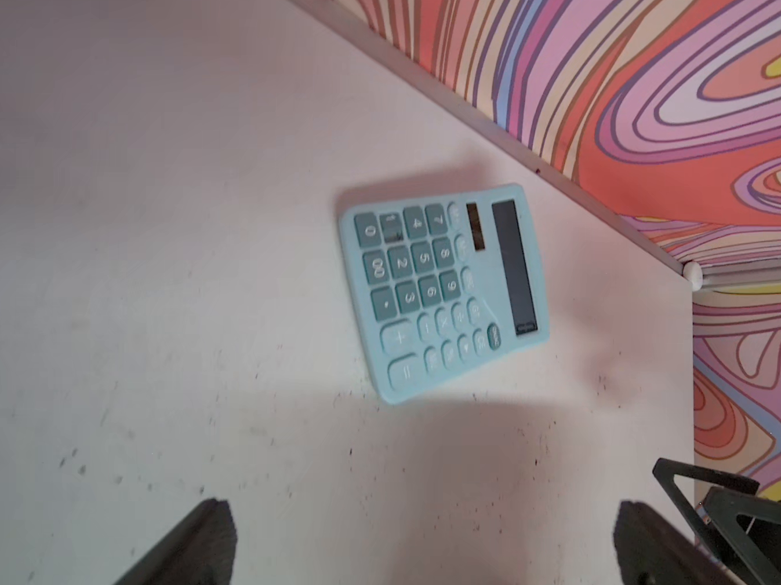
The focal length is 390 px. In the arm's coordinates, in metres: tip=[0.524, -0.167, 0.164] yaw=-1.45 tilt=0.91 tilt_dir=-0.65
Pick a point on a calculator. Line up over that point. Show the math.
Calculator: pixel (445, 271)
Going straight down, the gripper lands at: (258, 439)
Offset right in the image ≈ 0.109 m
Offset up in the image ≈ 0.096 m
Image right, in the arm's axes = (cos(yaw), sin(yaw)) = (cos(-1.45), sin(-1.45)) = (0.121, -0.993)
Image up, in the arm's axes = (-sin(yaw), cos(yaw)) = (0.993, 0.121)
Move = offset right * image right + offset up * image up = 0.109 * (0.121, -0.993) + 0.096 * (0.993, 0.121) = (0.109, -0.097) m
Goal = tip + move = (0.524, -0.167) + (0.109, -0.097) = (0.633, -0.264) m
Distance to move = sqrt(0.109^2 + (-0.097)^2) = 0.146 m
Lined up to begin with (within 0.02 m)? 0.146 >= 0.02, so no
